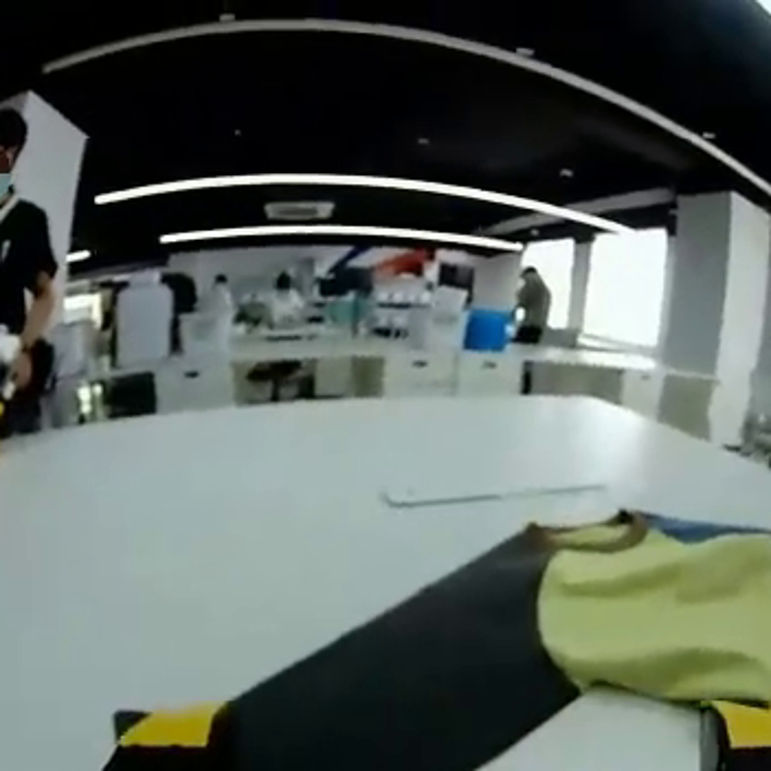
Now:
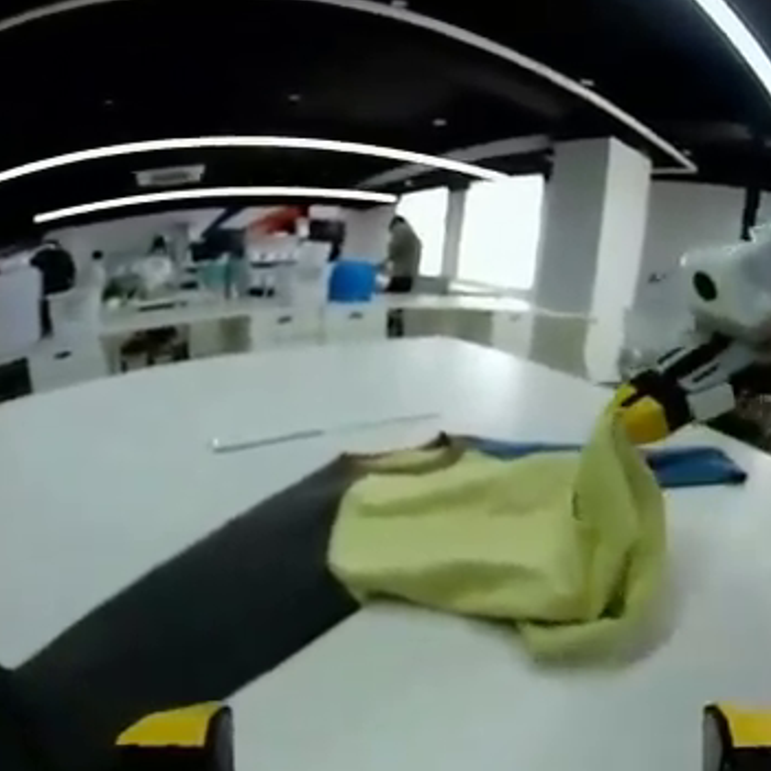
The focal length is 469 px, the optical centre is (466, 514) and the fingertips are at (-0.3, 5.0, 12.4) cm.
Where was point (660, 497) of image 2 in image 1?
out of view
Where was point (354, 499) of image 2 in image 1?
[555, 577]
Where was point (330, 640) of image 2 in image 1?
[551, 728]
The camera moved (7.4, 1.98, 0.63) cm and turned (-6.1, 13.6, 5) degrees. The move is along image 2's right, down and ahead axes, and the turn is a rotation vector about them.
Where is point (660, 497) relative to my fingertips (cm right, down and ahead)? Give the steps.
Match in image 1: out of view, so can't triangulate
Depth ~ 28.4 cm
Right of the camera ~ 12.5 cm
Down from the camera ~ -1.1 cm
Offset = (right, down, depth) - fingertips = (12.5, -1.1, 28.4) - (-0.3, 5.0, 12.4) = (12.8, -6.1, 16.0) cm
If I closed now, would that point be between the fingertips? no
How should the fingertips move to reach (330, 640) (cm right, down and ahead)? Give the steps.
Match in image 1: (551, 728)
Lens distortion: too large to triangulate
Depth ~ 24.5 cm
Right of the camera ~ -7.5 cm
Down from the camera ~ 7.0 cm
Offset = (right, down, depth) - fingertips = (-7.5, 7.0, 24.5) - (-0.3, 5.0, 12.4) = (-7.2, 2.0, 12.1) cm
If I closed now, would that point be between the fingertips? no
